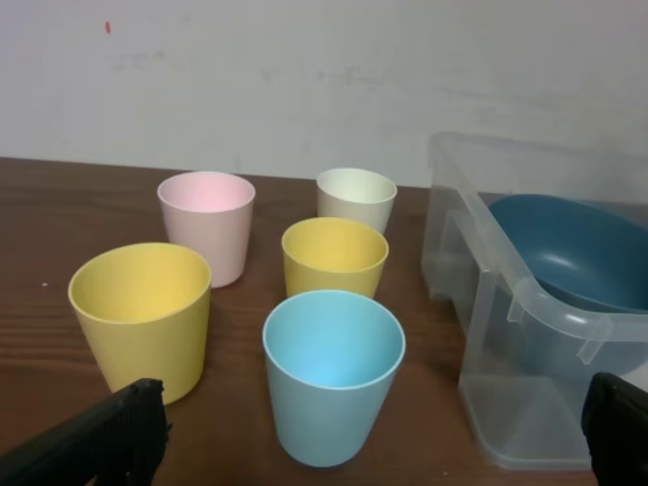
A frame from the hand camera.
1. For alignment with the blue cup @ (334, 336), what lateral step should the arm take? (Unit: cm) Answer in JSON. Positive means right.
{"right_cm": -2.0}
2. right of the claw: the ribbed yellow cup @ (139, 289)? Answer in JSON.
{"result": false}
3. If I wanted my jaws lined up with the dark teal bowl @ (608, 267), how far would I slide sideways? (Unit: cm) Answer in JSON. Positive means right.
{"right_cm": 22.0}
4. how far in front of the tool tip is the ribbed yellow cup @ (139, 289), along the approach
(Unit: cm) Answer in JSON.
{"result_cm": 17.8}
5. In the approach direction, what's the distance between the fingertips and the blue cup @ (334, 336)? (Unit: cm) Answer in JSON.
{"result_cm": 15.2}
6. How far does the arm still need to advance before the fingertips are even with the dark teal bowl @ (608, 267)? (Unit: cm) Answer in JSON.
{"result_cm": 27.6}
